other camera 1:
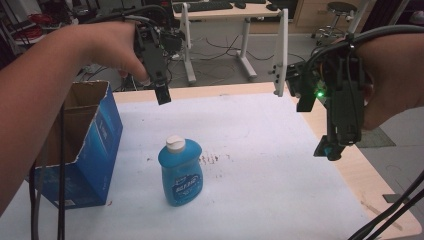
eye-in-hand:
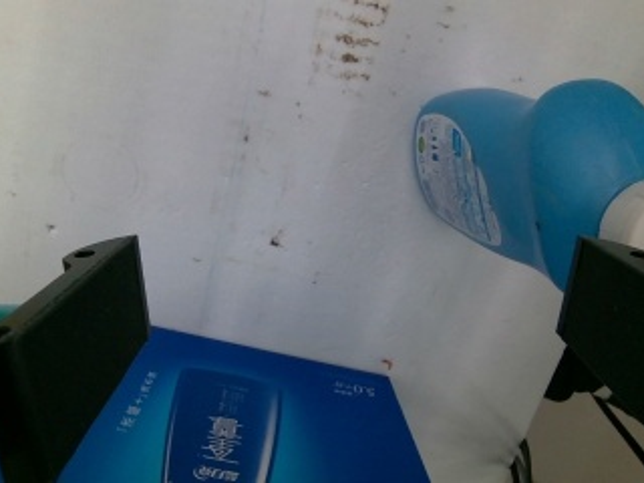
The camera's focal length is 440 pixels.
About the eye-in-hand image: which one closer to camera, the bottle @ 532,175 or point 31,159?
bottle @ 532,175

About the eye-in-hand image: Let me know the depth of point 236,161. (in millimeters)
300

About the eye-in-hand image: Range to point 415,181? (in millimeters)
318

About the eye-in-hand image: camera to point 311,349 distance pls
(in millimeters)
346

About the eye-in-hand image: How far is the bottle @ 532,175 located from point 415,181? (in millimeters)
155

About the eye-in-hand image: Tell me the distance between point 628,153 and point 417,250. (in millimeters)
191

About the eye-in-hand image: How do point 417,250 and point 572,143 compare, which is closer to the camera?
point 572,143

